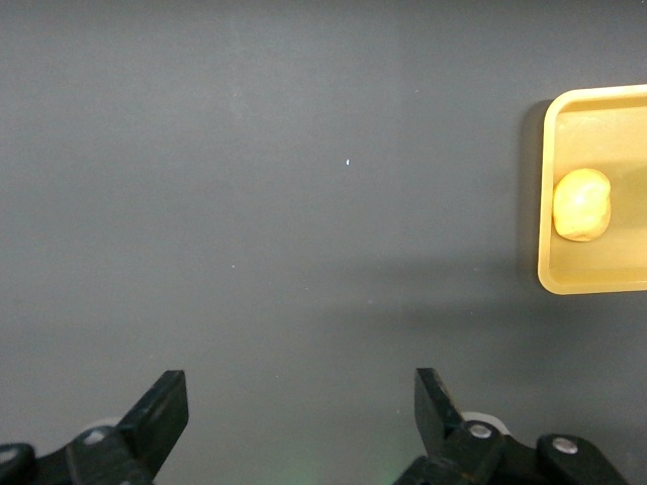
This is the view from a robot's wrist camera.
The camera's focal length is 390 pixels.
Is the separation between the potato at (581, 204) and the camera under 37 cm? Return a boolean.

false

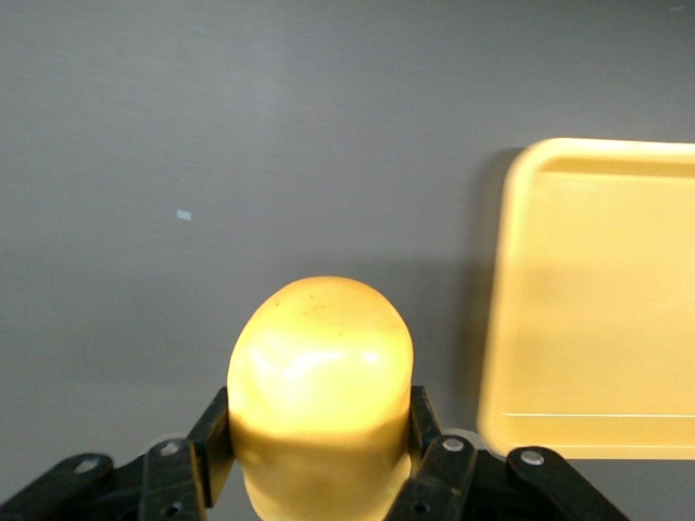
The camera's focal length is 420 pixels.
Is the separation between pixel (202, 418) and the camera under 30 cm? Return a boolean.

true

